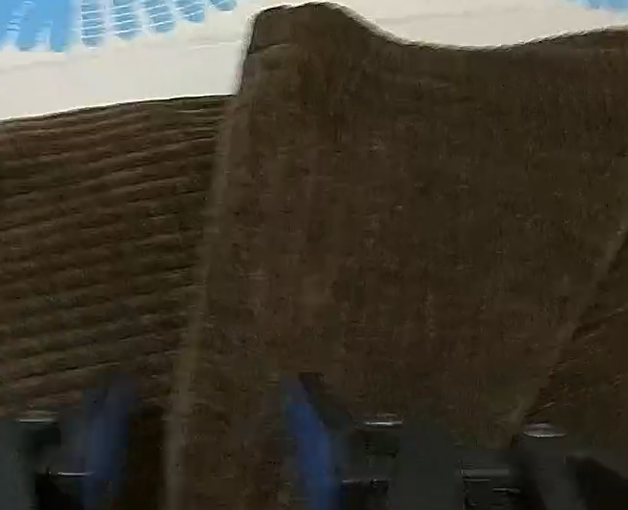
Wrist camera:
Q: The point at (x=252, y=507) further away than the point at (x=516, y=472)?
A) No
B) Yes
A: B
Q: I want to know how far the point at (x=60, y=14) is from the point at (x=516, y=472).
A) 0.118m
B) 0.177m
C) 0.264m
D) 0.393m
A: C
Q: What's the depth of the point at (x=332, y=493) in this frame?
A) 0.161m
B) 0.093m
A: B
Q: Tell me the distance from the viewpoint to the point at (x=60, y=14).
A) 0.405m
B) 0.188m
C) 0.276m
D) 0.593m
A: C
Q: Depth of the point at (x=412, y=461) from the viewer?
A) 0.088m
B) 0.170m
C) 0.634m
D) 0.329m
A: A
